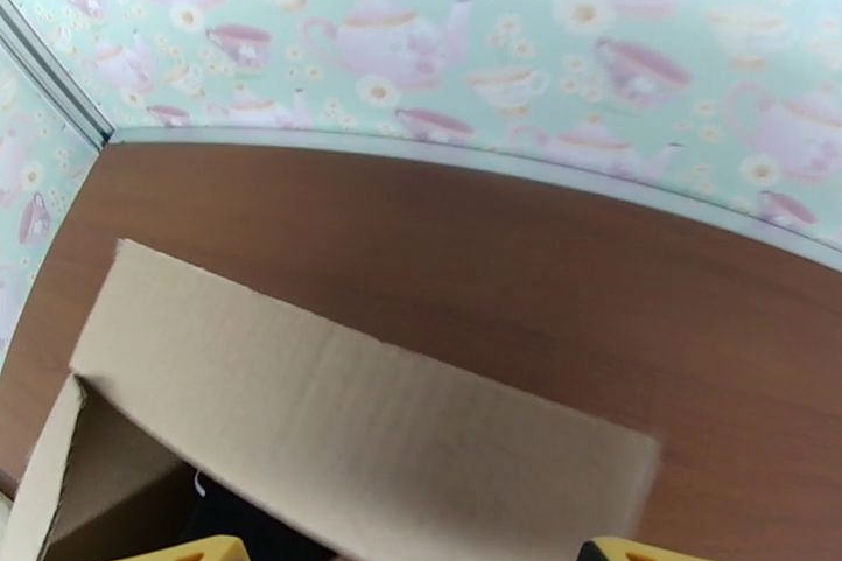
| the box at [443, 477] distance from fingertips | 4.8 centimetres |
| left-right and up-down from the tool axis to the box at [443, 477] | right 0.4 centimetres; down 2.1 centimetres |
